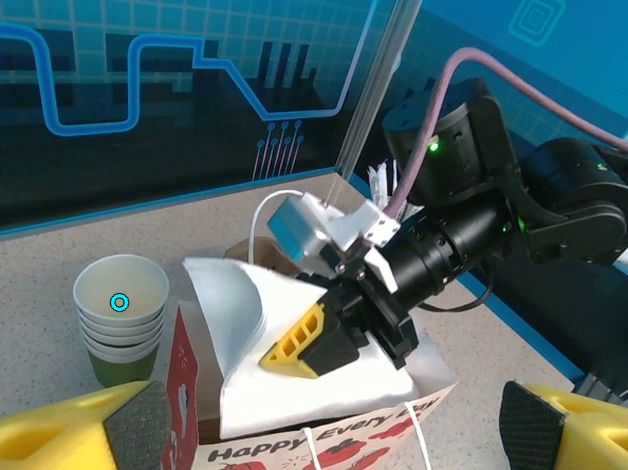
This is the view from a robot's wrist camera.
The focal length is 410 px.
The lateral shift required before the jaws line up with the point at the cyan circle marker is 22.8 cm to the left.
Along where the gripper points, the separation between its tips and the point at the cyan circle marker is 29.1 cm.
